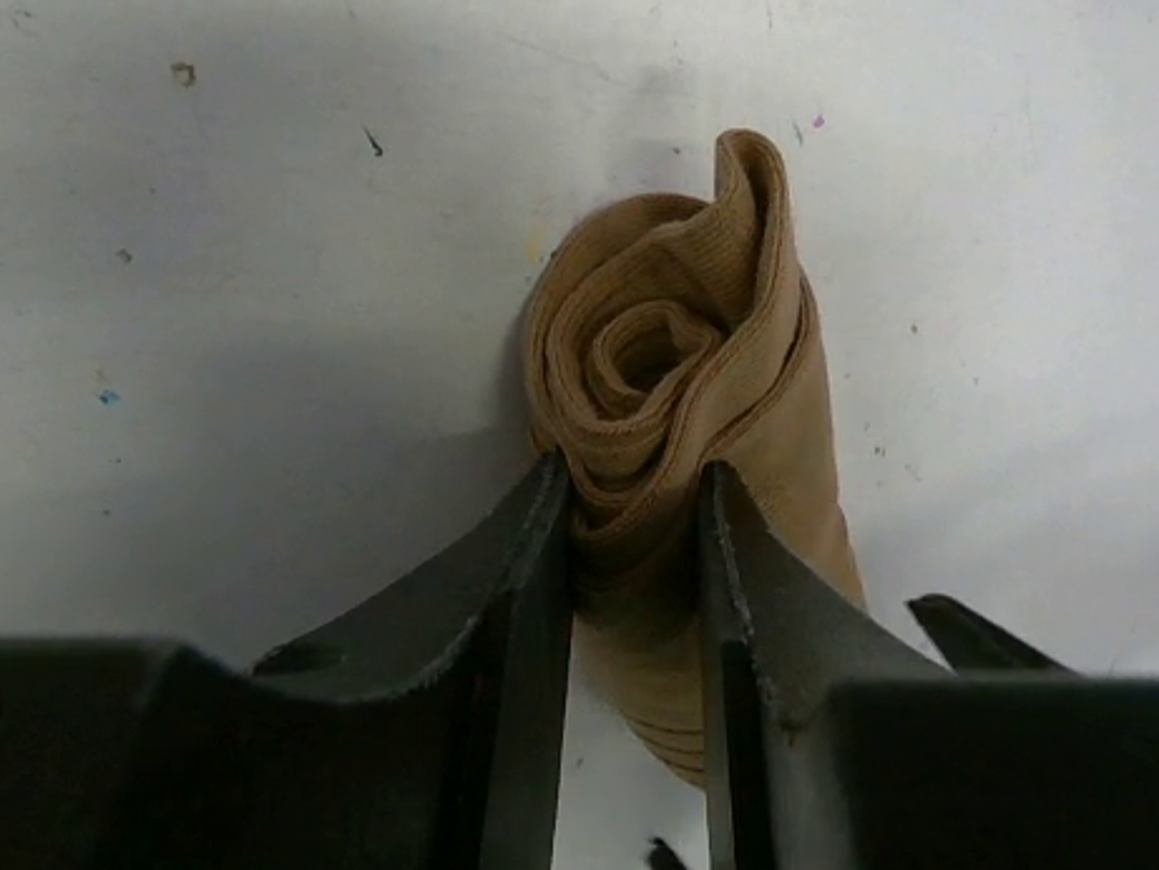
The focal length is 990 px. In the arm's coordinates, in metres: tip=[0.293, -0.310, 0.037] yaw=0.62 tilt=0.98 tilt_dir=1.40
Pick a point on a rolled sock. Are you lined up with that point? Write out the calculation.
Rolled sock: at (680, 355)
Spot straight below the gripper: (531, 439)
Error right in the picture ≈ 0.009 m
Error up in the picture ≈ 0.018 m
Picture right, in the arm's axes = (cos(yaw), sin(yaw)) = (cos(0.62), sin(0.62)) = (0.814, 0.581)
Picture up, in the arm's axes = (-sin(yaw), cos(yaw)) = (-0.581, 0.814)
Move = error right × picture right + error up × picture up = 0.009 × (0.814, 0.581) + 0.018 × (-0.581, 0.814) = (-0.003, 0.020) m
New position = tip + move = (0.293, -0.310) + (-0.003, 0.020) = (0.290, -0.290) m
Length of the move = √((-0.003)² + 0.020²) = 0.02022 m
Lined up (within 0.02 m)? 0.02022 ≥ 0.02, so no
